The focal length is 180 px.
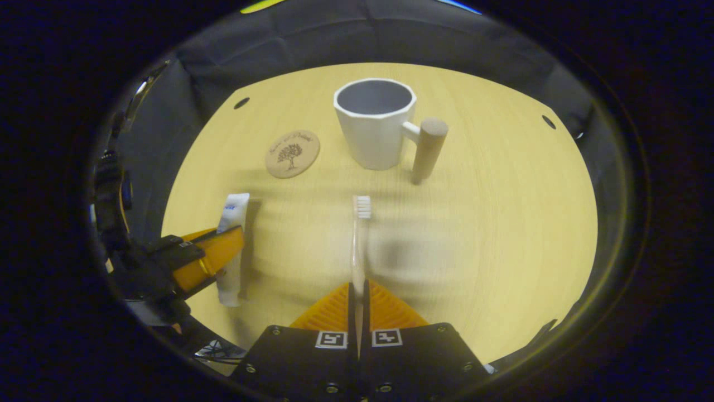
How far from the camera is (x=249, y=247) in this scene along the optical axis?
214mm

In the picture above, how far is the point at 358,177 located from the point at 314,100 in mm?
225

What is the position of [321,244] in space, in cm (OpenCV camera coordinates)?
(-3.5, 3.3, 20.3)

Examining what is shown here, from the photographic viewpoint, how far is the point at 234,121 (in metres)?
0.31

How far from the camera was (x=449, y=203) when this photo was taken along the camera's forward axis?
19.5 cm

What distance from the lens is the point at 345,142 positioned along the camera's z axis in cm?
23.7

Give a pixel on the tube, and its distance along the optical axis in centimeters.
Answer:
[232,224], 17.9 centimeters

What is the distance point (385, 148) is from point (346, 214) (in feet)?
0.30

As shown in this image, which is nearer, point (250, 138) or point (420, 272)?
point (420, 272)

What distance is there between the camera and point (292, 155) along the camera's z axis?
0.24 meters

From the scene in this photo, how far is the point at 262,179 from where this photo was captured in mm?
239

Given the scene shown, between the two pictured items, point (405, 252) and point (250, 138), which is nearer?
point (405, 252)

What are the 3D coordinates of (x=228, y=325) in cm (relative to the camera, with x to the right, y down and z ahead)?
(-19.5, 19.2, 19.0)

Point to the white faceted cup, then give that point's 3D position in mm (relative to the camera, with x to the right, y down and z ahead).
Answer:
(374, 125), at (19, -87, 133)

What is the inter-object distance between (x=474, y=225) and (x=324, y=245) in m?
0.18

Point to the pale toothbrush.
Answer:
[360,229]

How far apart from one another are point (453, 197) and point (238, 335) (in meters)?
0.38

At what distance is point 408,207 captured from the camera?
20.0 centimetres

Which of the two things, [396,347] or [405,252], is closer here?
[396,347]

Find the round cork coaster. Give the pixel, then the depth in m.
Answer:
(292,153), 0.241 m

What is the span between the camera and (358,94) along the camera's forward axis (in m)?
0.16
